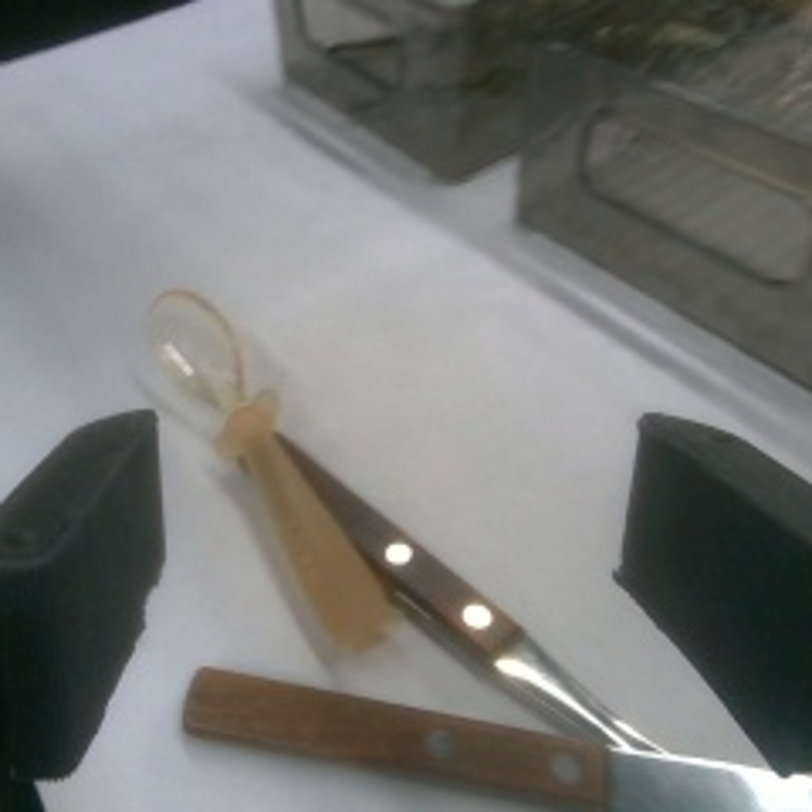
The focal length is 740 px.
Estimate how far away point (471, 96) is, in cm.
30.2
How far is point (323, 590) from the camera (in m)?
0.19
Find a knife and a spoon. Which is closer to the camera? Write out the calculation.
Knife: pixel (468, 624), depth ≈ 18.6 cm
Spoon: pixel (191, 329), depth ≈ 28.4 cm
Compare the depths: 18.6 < 28.4
Closer to the camera: knife
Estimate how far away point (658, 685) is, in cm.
18.0
